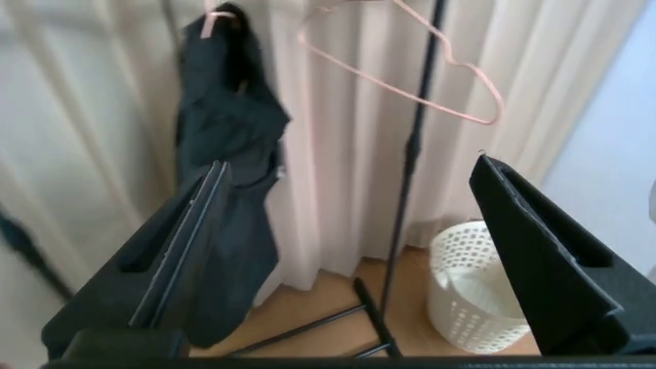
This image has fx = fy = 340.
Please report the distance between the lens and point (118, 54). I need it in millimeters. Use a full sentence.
From where the picture was taken, point (118, 54) is about 652 mm away.
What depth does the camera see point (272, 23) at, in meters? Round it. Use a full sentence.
The distance from the camera to point (272, 23) is 0.70 m.
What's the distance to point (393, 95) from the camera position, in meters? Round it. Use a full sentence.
The range from the camera to point (393, 95) is 0.99 m.
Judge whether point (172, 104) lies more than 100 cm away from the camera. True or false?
false
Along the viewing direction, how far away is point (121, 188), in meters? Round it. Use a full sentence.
Along the camera's viewing axis, point (121, 188) is 0.80 m out.
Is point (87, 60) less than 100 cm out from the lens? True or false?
true
